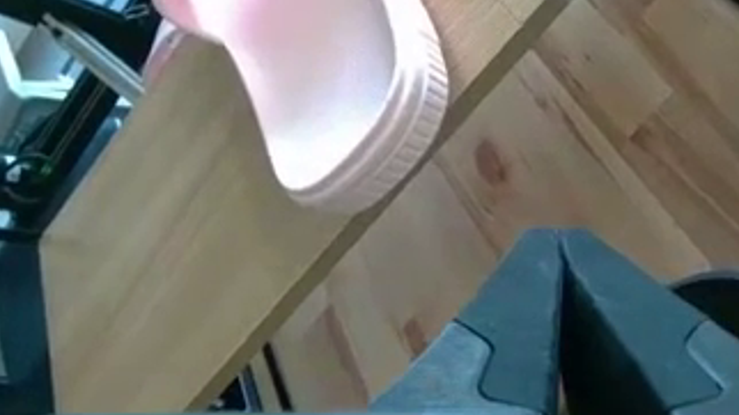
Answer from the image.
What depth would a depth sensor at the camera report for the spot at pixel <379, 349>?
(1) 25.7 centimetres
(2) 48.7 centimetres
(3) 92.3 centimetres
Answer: 2
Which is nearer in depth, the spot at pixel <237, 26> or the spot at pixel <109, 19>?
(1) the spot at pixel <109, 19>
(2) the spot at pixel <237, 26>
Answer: 2
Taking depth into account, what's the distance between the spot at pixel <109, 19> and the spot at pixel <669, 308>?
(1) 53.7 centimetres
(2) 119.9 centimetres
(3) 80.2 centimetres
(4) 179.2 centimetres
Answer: 3
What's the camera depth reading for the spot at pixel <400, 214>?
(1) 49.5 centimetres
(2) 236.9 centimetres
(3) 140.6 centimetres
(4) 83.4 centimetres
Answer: 1
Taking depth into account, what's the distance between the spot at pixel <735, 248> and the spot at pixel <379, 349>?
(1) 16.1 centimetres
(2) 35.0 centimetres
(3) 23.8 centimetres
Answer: 3
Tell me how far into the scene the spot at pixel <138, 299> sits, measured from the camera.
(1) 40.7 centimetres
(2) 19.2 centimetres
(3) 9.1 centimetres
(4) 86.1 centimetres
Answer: 1
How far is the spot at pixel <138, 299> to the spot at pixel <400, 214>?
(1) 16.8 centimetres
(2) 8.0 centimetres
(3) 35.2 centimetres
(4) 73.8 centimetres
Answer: 1
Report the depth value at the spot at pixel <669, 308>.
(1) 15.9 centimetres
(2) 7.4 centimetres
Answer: 2
